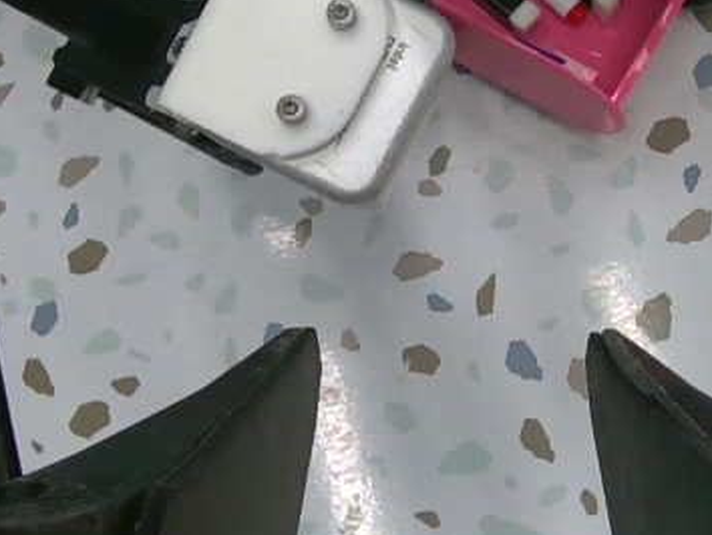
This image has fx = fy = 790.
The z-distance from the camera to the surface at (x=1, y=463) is 0.359 meters.
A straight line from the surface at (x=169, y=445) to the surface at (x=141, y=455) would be 0.004 meters long.
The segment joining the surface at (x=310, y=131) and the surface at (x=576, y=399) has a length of 0.209 meters.
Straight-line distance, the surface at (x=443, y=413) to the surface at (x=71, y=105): 0.220 meters.
